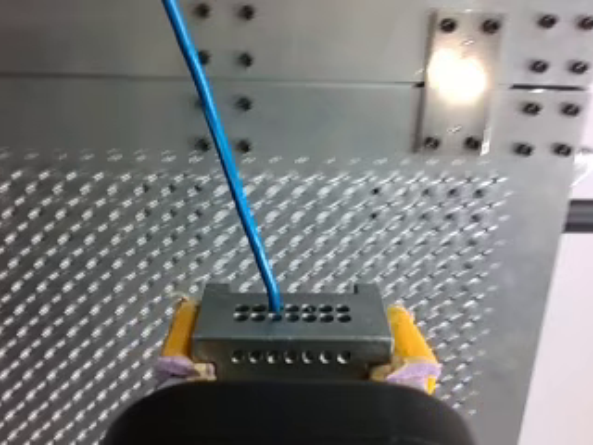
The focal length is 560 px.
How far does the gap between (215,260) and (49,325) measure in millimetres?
149

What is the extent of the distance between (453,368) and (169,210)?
280 mm

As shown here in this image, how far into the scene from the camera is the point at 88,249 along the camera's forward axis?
17.22 inches

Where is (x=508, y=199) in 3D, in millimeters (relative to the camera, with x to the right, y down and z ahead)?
(167, -18, 445)

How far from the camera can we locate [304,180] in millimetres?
431

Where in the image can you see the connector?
[290,325]

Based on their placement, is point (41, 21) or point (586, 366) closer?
point (41, 21)

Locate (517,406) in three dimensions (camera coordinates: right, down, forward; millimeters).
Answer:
(200, 167, 507)

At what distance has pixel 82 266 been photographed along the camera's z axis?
44.1cm

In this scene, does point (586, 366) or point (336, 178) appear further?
point (586, 366)

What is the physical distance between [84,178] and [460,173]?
28.8 cm

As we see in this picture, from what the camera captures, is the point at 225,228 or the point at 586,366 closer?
the point at 225,228

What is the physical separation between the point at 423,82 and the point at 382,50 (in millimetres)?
38

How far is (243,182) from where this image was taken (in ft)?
1.406

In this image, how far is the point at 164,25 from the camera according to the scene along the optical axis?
0.390m

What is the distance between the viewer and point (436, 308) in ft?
1.554

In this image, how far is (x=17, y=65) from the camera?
0.393 meters

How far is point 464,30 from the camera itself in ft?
1.312
